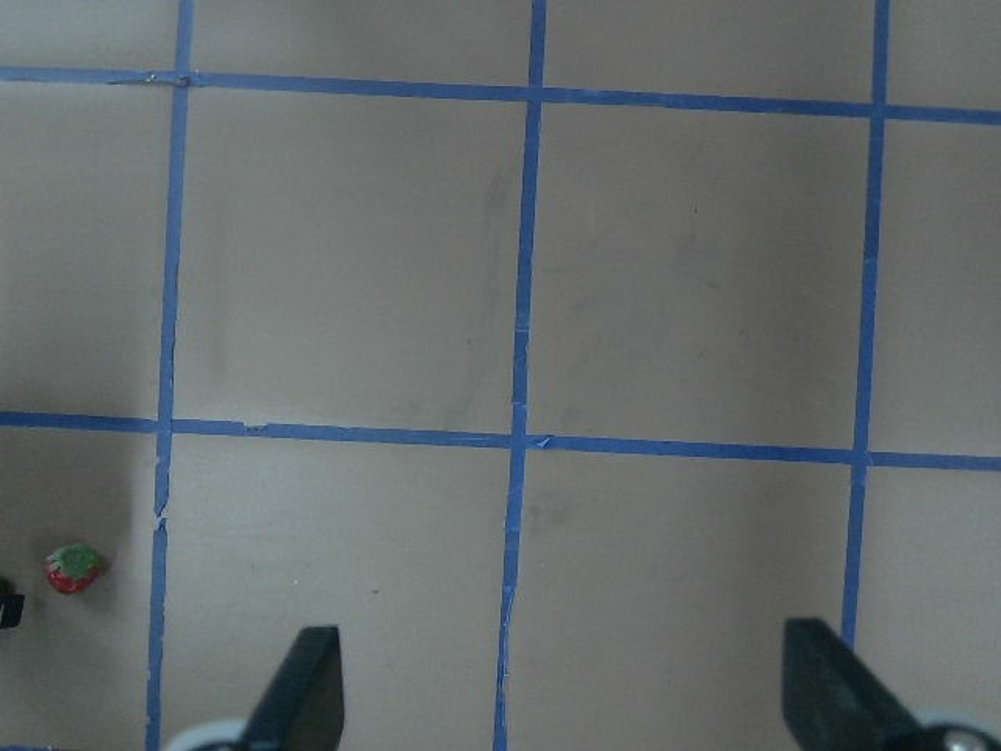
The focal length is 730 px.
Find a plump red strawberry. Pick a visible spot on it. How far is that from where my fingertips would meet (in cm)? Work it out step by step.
Where the fingertips would meet: pixel (558, 639), depth ~ 16.0 cm
Plump red strawberry: pixel (74, 564), depth ~ 48.0 cm
Forward = object depth - fingertip depth = 48.0 - 16.0 = 32.0 cm
Right of the fingertips ~ -29.6 cm
Down from the fingertips ~ 6.6 cm
Total distance = sqrt(forward**2 + right**2 + down**2) = sqrt(32.0**2 + (-29.6)**2 + 6.6**2) = 44.1 cm
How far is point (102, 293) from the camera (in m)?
0.499
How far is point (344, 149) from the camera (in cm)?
49.7
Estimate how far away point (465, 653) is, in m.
0.507
